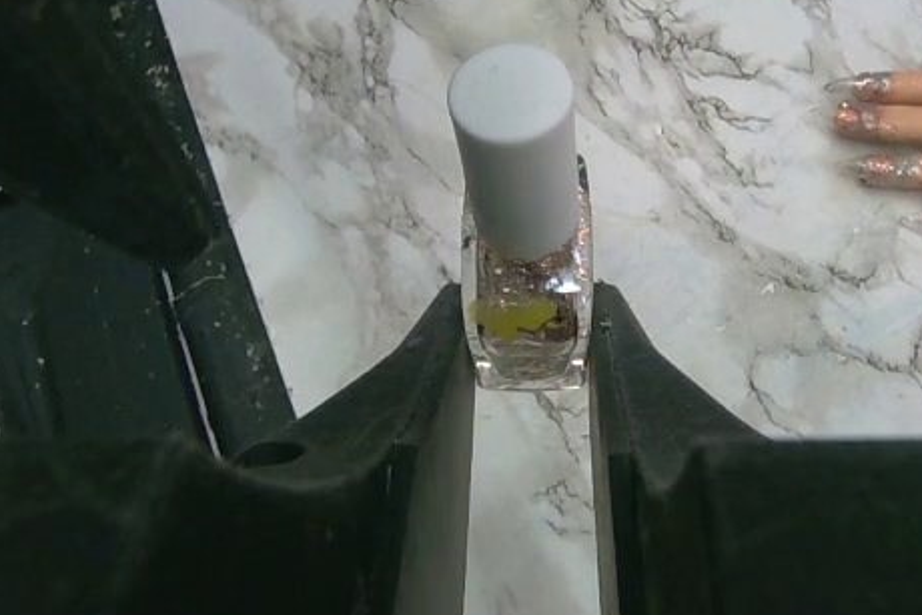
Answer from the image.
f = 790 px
Suppose the wrist-camera picture is spun 180 degrees. Of the white cap near 514,91 or the small nail polish bottle near 528,207, which ends up closer to the image's bottom? the white cap
If the image were displayed upside down on a monitor, which of the white cap near 514,91 or the small nail polish bottle near 528,207 would a viewer see further up the screen? the small nail polish bottle
